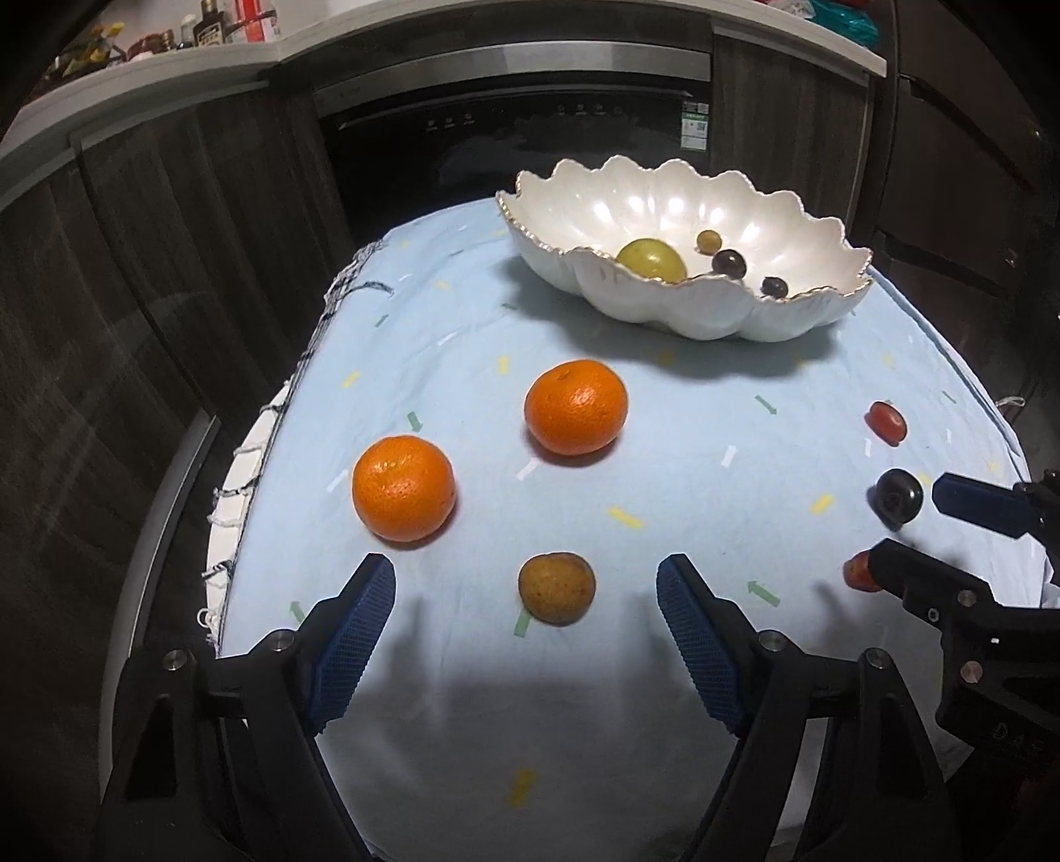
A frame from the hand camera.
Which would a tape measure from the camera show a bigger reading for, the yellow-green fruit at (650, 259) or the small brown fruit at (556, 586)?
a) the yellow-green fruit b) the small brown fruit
a
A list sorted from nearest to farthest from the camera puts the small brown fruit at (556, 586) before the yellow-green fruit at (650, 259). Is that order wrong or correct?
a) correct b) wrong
a
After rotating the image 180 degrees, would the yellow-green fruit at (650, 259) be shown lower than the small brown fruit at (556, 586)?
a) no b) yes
b
